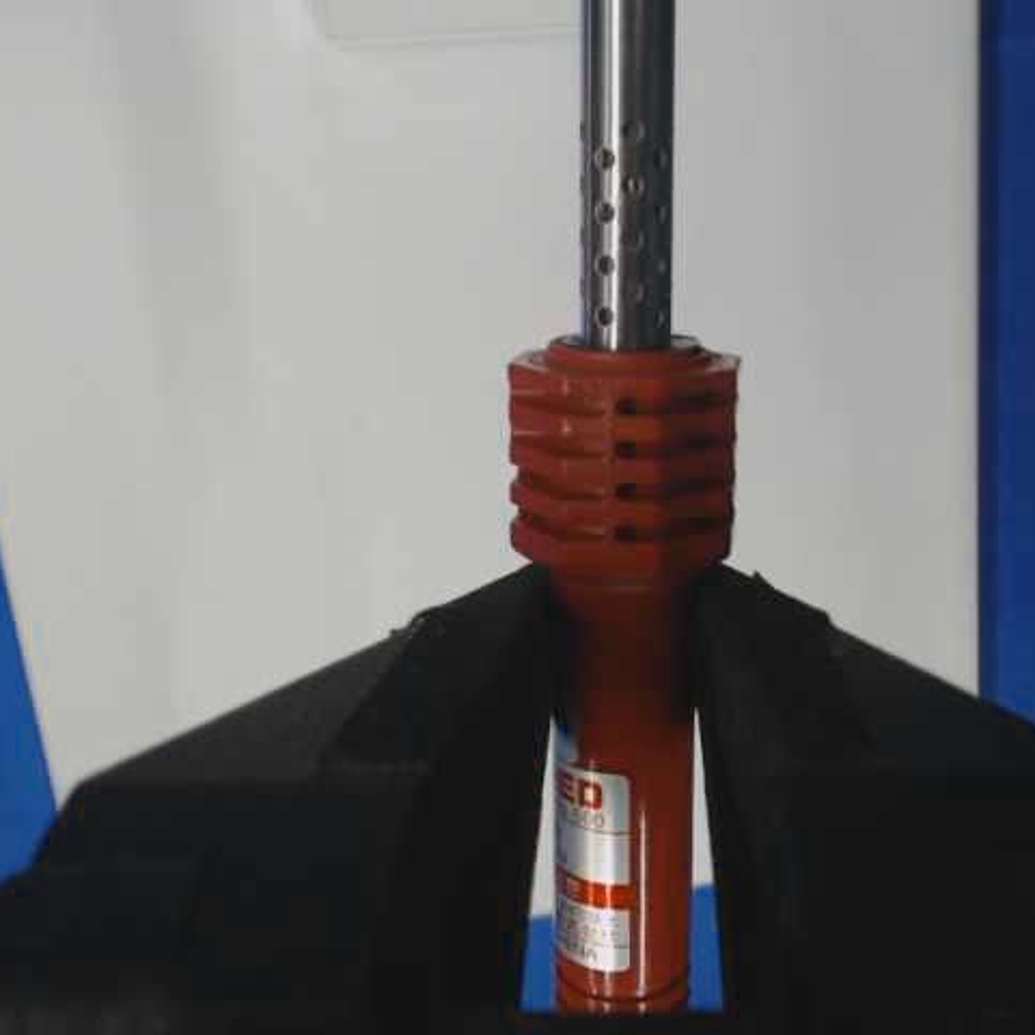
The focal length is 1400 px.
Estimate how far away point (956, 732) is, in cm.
9.2
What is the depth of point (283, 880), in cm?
7.3
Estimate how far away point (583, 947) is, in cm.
15.7
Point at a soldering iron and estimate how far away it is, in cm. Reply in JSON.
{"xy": [619, 714], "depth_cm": 15.1}
